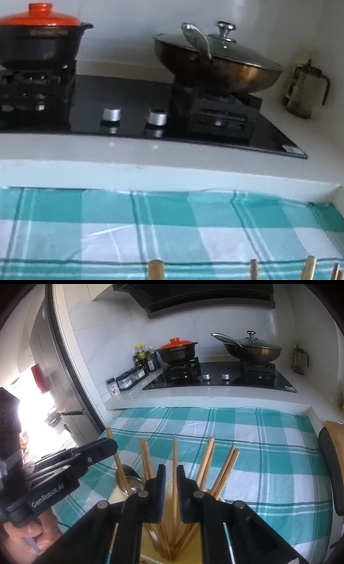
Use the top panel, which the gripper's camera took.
[request] Please report the distance between the lens and the red-lidded pot near (38, 40). I need it in cm. Number only.
[reply] 60.9
[request] Distance from the black hob near (117, 114) to the point at (56, 262)? I need it in cm. Number only.
[reply] 31.8
[request] Which has the larger depth value, the black hob near (117, 114) or the point at (131, 242)?
[reply] black hob near (117, 114)
[request] Can you tell if the point at (82, 90) is closer to the camera than the lidded wok near (218, 61)? Reply YES or NO.
[reply] NO.
